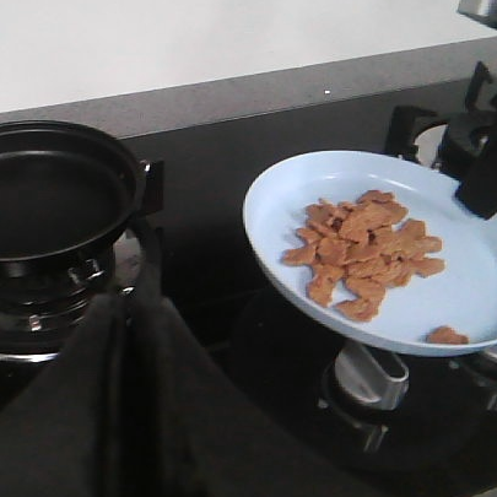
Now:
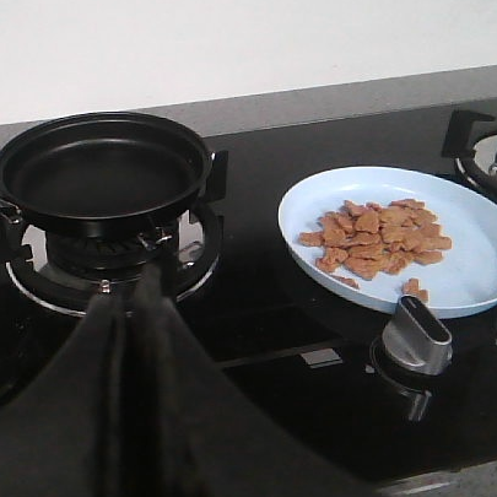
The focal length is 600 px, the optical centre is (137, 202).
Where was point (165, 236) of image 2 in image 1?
[97, 271]
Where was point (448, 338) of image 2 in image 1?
[404, 374]
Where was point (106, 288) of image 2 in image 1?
[35, 326]
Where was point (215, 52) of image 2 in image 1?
[147, 40]
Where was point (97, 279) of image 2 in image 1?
[26, 314]
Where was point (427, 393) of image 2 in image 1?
[383, 428]
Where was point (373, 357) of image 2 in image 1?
[326, 391]
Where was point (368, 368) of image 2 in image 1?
[322, 403]
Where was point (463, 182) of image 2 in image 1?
hidden
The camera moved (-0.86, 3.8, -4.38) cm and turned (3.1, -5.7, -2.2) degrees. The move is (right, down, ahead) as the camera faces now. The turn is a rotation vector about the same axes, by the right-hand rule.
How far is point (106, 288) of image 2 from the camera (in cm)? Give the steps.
Match in image 1: (35, 326)
Lens distortion: small
With the camera's turn undone = (35, 326) rotated by (-3.1, 5.7, 2.2) degrees = (89, 356)
Parallax in y = 356 - 288 = 68 px
Pixels from centre = 356 - 202 = 154 px
Depth = (focal length * move down - pixels from centre * move ahead) / parallax = (600 * 3.8 - 154 * (-4.38)) / 68 = (2280 - (-674.52)) / 68 = 2954.52 / 68 = 43.4 cm
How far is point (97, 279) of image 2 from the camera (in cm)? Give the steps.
Match in image 1: (26, 314)
Lens distortion: small
With the camera's turn undone = (26, 314) rotated by (-3.1, 5.7, 2.2) degrees = (81, 343)
Parallax in y = 343 - 279 = 64 px
Pixels from centre = 343 - 202 = 141 px
Depth = (focal length * move down - pixels from centre * move ahead) / parallax = (600 * 3.8 - 141 * (-4.38)) / 64 = (2280 - (-617.58)) / 64 = 2897.58 / 64 = 45.3 cm
